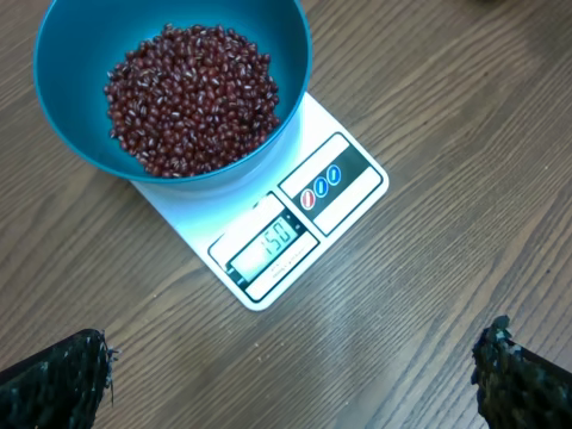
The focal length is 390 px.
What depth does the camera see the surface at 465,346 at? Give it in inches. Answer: It's about 11.7in away.
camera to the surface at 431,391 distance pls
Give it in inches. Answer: Maybe 11.4in.
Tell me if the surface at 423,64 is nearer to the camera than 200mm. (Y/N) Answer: N
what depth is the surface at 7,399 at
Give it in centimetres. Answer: 6.5cm or so.
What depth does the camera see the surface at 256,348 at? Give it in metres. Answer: It's about 0.296m away.
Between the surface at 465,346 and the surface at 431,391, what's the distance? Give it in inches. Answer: Just about 1.7in.
